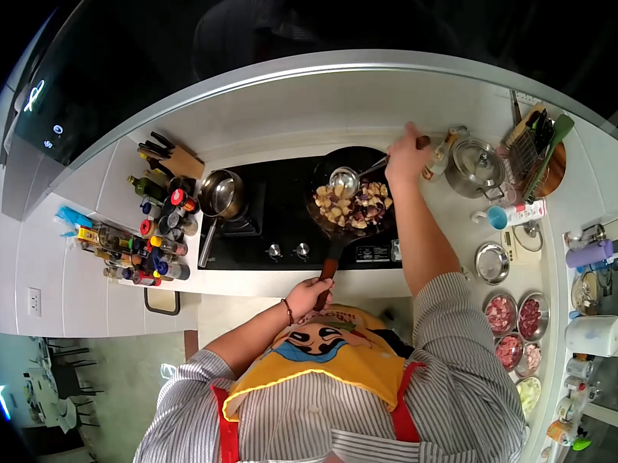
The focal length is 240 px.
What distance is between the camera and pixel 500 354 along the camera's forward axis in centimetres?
55.0

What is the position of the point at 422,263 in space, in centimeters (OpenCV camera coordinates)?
(19.8, 5.5, 38.1)

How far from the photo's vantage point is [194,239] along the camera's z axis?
924 millimetres

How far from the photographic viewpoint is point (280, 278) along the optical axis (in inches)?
30.66

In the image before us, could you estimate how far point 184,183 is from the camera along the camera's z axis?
973mm

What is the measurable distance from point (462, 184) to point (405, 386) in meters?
0.797

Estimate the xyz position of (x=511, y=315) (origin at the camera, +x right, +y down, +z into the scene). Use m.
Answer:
(0.712, 0.292, 0.581)

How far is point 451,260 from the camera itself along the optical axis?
1.202 feet

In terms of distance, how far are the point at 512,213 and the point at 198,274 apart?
1231mm

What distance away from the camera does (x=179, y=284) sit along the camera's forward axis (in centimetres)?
93.0

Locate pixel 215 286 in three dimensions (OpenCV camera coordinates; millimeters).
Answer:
(-360, 204, 849)

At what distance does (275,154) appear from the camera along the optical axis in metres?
0.921

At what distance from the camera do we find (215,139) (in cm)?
107.3

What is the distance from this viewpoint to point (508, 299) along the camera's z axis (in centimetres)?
59.8

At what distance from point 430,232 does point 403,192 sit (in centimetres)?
9.1
